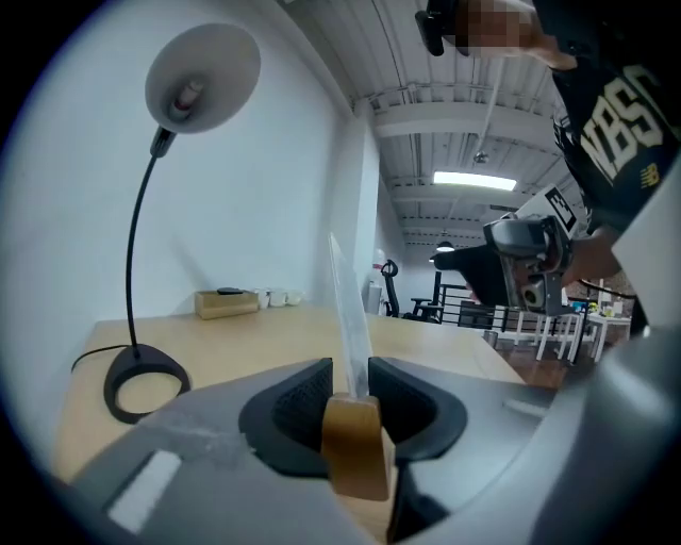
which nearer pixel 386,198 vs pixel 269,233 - Pixel 269,233
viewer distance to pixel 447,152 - 6 ft
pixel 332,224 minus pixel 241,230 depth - 2 ft
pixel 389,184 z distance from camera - 9 ft
